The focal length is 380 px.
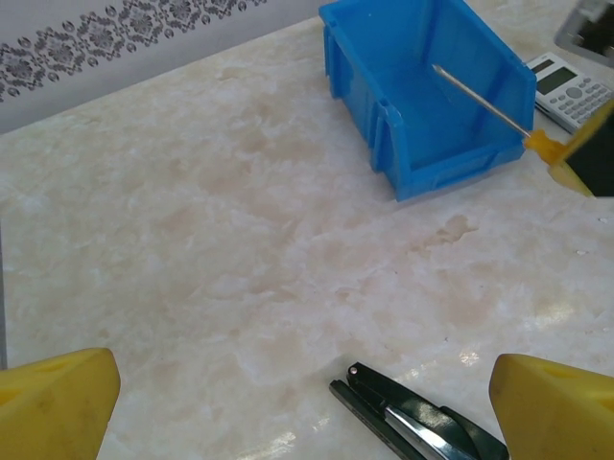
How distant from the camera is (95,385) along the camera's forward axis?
0.278 ft

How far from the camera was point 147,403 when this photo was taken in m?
0.38

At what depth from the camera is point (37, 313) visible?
43.1 centimetres

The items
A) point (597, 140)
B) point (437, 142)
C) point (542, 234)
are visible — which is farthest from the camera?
point (437, 142)

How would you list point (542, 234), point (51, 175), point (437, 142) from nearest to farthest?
point (542, 234) → point (437, 142) → point (51, 175)

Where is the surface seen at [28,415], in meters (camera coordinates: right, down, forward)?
(-0.047, 0.032, 0.065)

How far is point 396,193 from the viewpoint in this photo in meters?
0.41

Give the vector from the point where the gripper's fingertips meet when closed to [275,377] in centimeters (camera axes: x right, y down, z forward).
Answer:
(-2.5, 10.9, 28.0)

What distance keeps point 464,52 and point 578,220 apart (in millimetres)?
231

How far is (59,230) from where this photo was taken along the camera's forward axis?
1.571 ft

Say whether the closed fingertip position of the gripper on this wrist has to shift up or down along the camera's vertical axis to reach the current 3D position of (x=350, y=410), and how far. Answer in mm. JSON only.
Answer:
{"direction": "down", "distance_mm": 129}

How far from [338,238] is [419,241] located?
91 millimetres

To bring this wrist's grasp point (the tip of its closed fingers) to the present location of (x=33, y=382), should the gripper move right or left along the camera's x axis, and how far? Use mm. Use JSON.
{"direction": "left", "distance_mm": 52}

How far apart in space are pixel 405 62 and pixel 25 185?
56.3 centimetres

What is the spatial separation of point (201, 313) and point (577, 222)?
0.42 meters

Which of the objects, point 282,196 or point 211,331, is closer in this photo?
point 211,331

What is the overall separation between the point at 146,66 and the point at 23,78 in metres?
0.17

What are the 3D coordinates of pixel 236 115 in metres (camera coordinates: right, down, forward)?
(-0.091, -0.167, 0.535)

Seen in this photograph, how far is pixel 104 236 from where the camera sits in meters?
0.47

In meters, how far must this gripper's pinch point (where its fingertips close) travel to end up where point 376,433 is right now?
0.29

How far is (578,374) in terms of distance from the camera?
78 mm

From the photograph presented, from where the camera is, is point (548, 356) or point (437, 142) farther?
point (437, 142)

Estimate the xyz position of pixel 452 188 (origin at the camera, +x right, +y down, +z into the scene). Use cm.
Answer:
(18.0, -5.3, 44.7)

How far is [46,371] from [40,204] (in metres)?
0.52

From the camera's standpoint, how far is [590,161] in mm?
248

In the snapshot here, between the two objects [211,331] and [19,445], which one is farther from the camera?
[211,331]

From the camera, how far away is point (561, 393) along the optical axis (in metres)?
0.07
